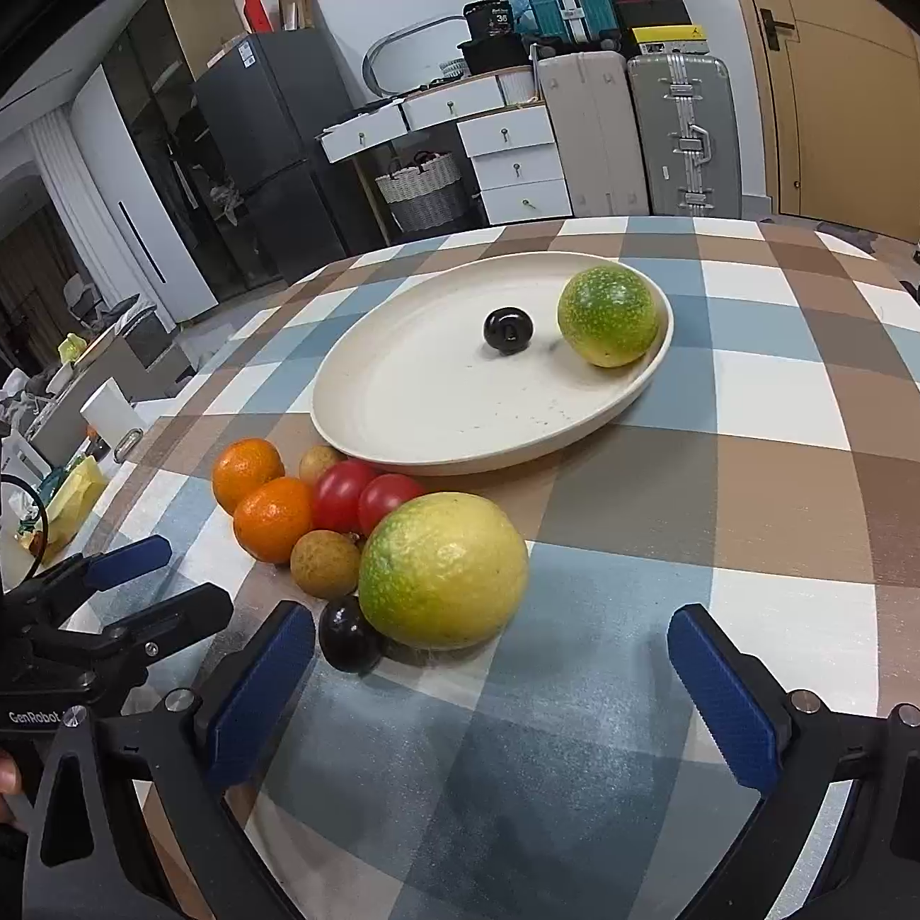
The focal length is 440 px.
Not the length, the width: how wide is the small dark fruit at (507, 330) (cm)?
3 centimeters
